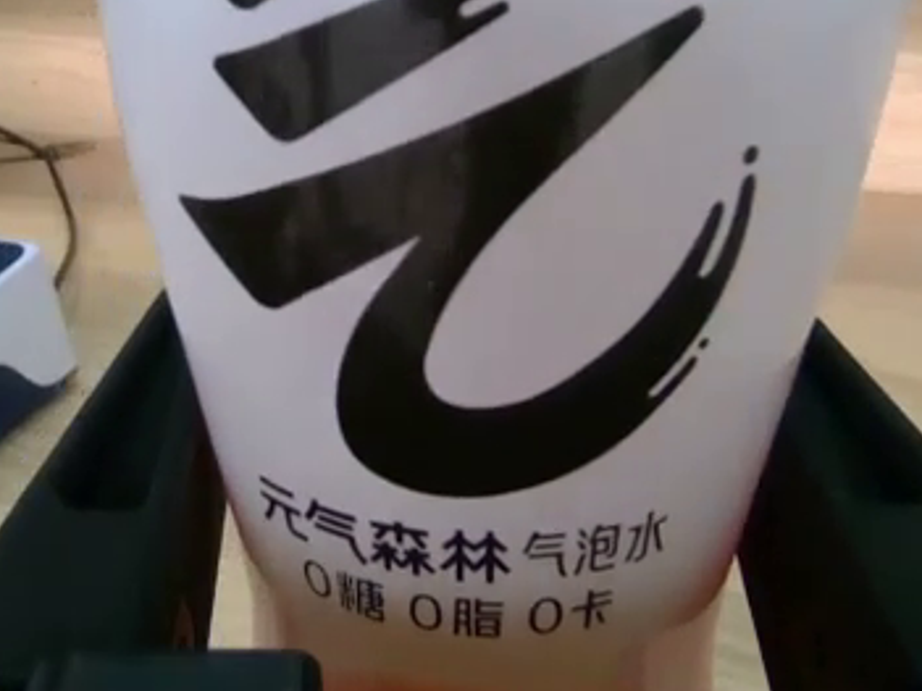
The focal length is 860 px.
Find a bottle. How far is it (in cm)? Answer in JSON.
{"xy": [503, 93], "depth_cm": 5.7}
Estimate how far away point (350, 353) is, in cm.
6.8
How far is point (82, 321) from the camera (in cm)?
44.0
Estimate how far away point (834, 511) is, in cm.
7.7
